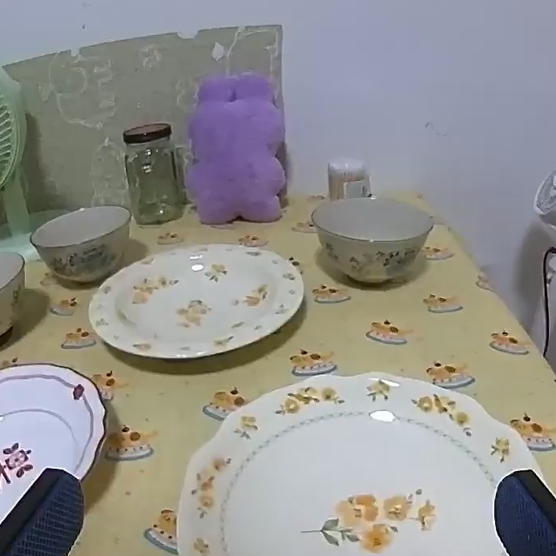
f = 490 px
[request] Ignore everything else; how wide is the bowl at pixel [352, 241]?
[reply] 4.0 inches
